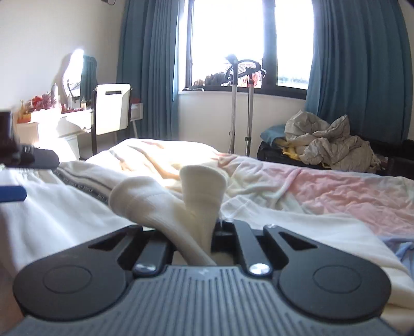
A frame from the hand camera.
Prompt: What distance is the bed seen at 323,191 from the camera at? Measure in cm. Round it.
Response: Somewhere near 40cm.

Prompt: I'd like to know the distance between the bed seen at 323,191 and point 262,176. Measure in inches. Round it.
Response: About 6in apart.

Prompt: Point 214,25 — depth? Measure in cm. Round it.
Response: Depth: 156cm.

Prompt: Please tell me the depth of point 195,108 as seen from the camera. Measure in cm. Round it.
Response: 171cm from the camera.

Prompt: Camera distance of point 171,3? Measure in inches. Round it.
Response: Its depth is about 53in.

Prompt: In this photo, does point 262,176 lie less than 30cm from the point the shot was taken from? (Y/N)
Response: N

